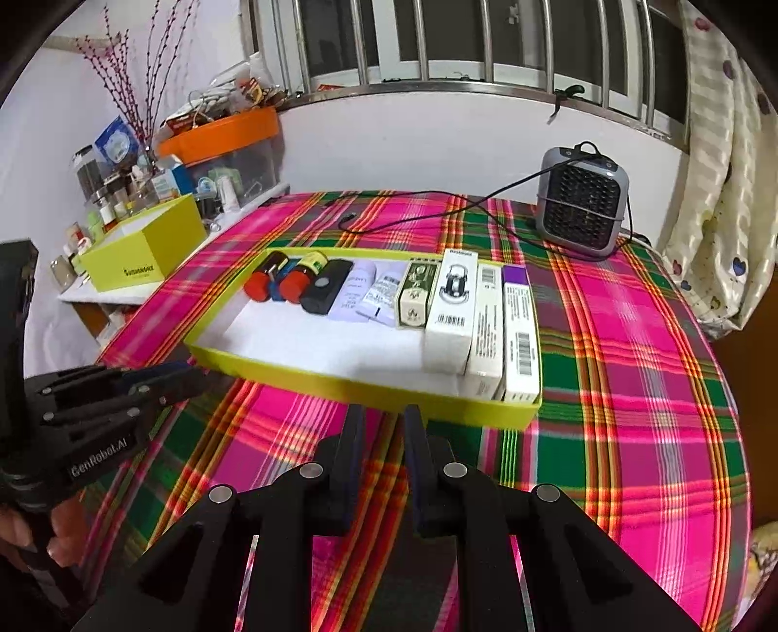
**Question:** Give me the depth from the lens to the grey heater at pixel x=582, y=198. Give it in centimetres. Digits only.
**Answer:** 28.2

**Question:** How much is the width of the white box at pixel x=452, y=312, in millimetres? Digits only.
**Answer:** 30

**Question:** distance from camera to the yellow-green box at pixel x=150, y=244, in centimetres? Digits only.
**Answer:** 34.0

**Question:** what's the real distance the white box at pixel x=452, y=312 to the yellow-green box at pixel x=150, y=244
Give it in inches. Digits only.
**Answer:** 17.7

